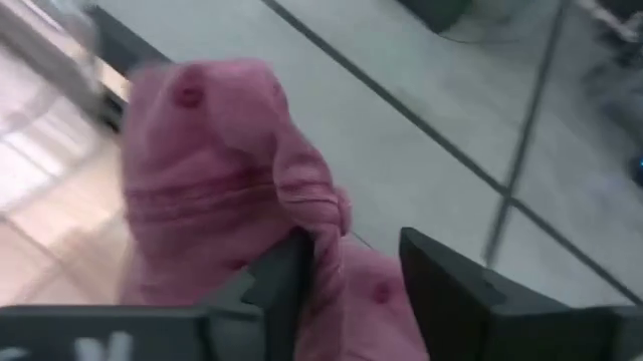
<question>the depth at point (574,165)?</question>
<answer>approximately 87.7 inches</answer>
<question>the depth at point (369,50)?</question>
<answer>approximately 77.1 inches</answer>
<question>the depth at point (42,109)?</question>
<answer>approximately 10.5 inches</answer>
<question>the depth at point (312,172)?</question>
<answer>approximately 4.0 inches</answer>
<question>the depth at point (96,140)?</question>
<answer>approximately 10.6 inches</answer>
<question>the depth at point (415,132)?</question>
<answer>approximately 69.6 inches</answer>
